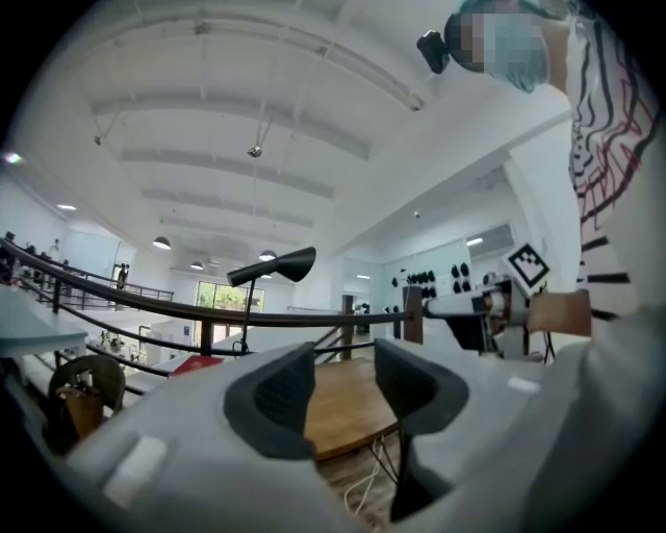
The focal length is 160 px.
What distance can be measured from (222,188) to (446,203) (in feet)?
18.180

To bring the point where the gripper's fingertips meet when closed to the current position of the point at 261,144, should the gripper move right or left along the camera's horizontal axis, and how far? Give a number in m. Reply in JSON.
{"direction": "left", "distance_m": 1.188}

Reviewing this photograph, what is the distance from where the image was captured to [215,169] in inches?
101.49

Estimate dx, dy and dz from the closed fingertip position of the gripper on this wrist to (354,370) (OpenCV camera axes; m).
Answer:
(0.079, 0.582, 0.719)

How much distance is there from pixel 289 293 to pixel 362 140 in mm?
5986

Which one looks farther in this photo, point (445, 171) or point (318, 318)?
point (445, 171)

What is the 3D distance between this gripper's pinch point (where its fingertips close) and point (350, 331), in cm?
285.2

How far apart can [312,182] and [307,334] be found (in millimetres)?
3291

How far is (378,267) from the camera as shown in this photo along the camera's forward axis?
5.114 m

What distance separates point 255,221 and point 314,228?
6.394ft

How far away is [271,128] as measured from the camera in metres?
2.046

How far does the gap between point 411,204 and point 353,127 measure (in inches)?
67.53

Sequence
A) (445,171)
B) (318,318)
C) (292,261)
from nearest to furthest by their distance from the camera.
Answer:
(292,261), (318,318), (445,171)

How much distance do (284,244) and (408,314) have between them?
5357 millimetres

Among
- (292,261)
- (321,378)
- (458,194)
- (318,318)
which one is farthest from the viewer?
(458,194)

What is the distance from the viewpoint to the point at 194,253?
5.214 metres

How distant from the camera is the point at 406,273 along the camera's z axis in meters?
4.234

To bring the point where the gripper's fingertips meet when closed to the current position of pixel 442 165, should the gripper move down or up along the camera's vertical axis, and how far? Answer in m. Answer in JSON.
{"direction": "up", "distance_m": 1.092}

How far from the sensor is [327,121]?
2013 millimetres

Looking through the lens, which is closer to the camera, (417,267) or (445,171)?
(445,171)

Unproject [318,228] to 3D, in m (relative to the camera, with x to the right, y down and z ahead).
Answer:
(-0.652, -1.109, 4.863)

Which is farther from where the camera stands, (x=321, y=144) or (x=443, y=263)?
(x=443, y=263)

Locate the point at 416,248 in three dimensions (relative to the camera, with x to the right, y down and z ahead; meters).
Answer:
(2.014, -0.399, 3.859)

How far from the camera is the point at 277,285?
6.445 m

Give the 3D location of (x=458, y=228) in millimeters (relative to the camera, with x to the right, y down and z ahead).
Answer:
(2597, -768, 2924)

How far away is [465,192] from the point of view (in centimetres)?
272.1

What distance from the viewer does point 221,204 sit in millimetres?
3771
